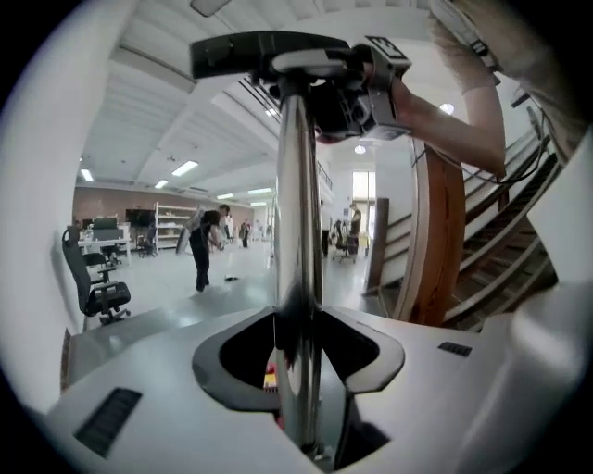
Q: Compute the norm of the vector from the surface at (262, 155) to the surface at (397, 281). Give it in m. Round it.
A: 3.6 m
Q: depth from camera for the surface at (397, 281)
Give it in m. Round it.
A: 1.5 m
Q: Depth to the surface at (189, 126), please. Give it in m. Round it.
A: 1.7 m
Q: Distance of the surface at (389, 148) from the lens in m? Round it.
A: 1.5 m
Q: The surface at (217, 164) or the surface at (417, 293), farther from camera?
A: The surface at (217, 164)
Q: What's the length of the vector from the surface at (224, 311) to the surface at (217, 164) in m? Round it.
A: 3.9 m
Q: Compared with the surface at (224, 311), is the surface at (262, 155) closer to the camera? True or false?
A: False
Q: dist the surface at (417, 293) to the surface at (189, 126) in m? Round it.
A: 3.4 m
